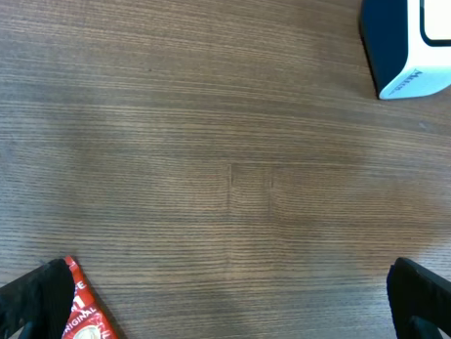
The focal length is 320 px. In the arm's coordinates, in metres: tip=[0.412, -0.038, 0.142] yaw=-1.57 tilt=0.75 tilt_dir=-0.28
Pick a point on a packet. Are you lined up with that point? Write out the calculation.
Packet: at (87, 323)
Going straight down, the gripper lands at: (178, 258)
Error right in the image: about -0.058 m
Error up in the image: about -0.041 m
Image right, in the arm's axes = (cos(yaw), sin(yaw)) = (cos(-1.57), sin(-1.57)) = (0.001, -1.000)
Image up, in the arm's axes = (-sin(yaw), cos(yaw)) = (1.000, 0.001)
Move = error right * image right + error up * image up = -0.058 * (0.001, -1.000) + (-0.041) * (1.000, 0.001) = (-0.041, 0.058) m
Goal = tip + move = (0.412, -0.038) + (-0.041, 0.058) = (0.371, 0.020) m
Length of the move = sqrt((-0.041)^2 + 0.058^2) = 0.071 m
Lined up (within 0.02 m)? 0.071 >= 0.02, so no
